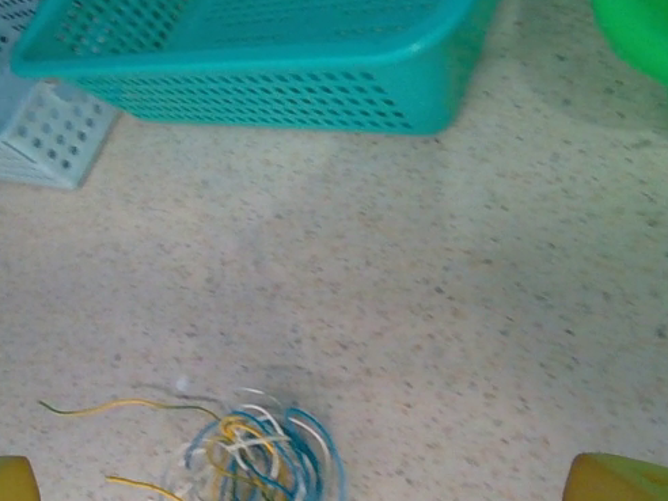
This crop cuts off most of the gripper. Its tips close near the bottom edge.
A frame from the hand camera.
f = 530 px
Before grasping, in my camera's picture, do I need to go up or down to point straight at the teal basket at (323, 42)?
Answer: Up
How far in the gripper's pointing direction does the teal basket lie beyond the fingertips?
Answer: 7.6 inches
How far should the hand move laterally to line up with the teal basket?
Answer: 0.5 inches right
